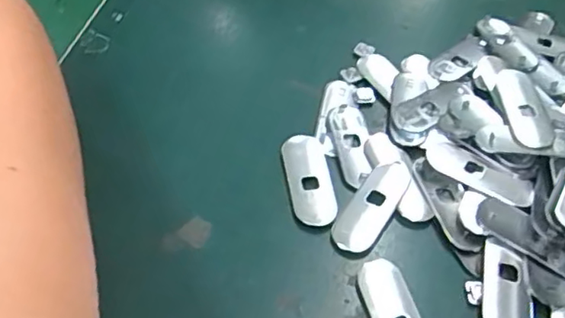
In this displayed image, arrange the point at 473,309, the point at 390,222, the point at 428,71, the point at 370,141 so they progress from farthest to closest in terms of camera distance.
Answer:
the point at 428,71
the point at 370,141
the point at 390,222
the point at 473,309

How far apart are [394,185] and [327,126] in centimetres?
4.8

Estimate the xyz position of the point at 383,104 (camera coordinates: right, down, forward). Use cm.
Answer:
(5.2, -2.8, 31.1)

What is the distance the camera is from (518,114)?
291 mm

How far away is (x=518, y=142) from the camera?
0.280 m

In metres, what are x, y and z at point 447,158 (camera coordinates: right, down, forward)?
(0.076, 0.000, 0.280)

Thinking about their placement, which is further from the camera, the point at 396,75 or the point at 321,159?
the point at 396,75

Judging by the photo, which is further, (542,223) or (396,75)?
(396,75)

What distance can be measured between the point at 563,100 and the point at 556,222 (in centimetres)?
8.1

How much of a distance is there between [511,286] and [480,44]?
15.2 centimetres

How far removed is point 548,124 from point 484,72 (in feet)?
0.158

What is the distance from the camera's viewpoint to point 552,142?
0.913 ft

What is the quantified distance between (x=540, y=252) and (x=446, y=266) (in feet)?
0.124

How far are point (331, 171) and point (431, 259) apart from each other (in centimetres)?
6.1

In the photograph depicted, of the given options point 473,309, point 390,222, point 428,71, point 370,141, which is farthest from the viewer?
point 428,71

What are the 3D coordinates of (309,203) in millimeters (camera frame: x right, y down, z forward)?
(12, 20, 269)

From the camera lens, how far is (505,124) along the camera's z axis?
0.945ft

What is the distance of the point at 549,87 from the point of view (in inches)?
12.07

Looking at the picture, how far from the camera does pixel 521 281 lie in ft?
0.808

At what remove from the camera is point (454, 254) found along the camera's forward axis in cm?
25.8

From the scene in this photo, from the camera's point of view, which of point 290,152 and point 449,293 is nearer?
point 449,293

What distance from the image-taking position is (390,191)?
0.271m

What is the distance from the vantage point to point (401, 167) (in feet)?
0.918
